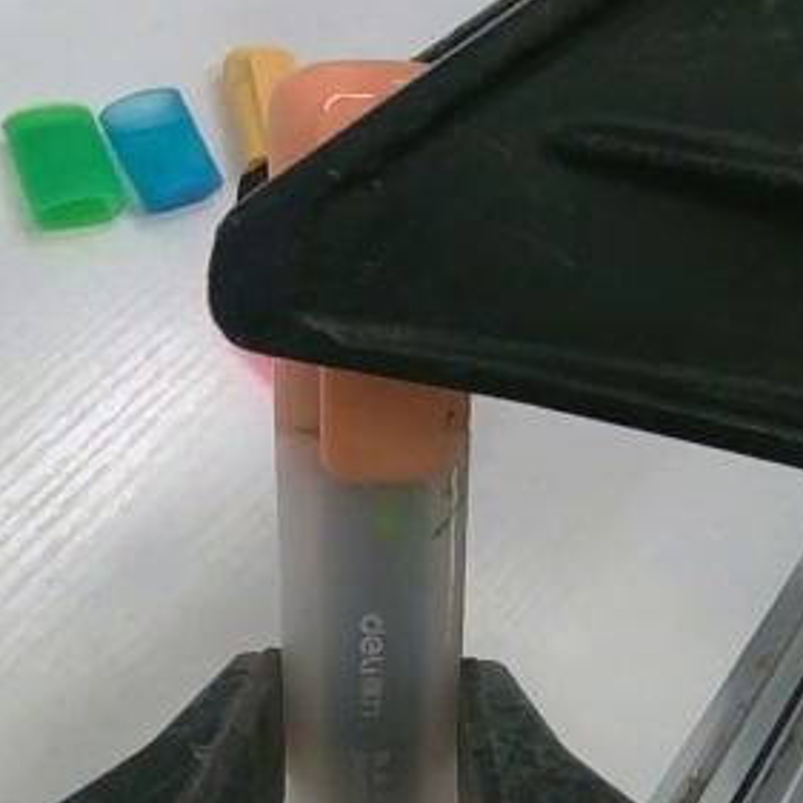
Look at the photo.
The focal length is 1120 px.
- Does the blue cap at (158, 141) measure less than 40 mm from side to side?
[A] Yes
[B] No
- A
- I'm wondering whether the green cap at (61, 161) is less wide than 52 mm.
[A] No
[B] Yes
- B
